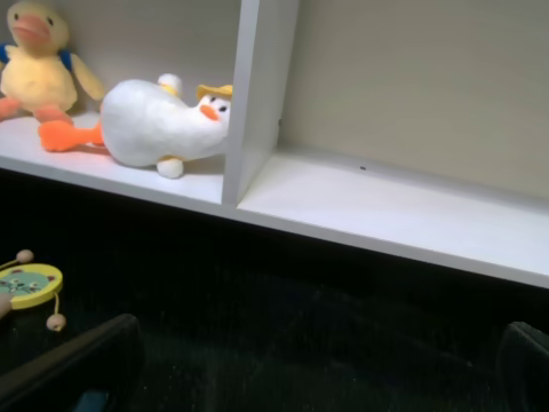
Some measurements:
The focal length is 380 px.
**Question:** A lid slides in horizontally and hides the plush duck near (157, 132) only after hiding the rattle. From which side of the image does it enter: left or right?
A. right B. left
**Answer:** B

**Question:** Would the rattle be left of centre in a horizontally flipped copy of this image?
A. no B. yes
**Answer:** A

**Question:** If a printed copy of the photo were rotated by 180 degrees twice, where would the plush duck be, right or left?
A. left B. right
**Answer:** A

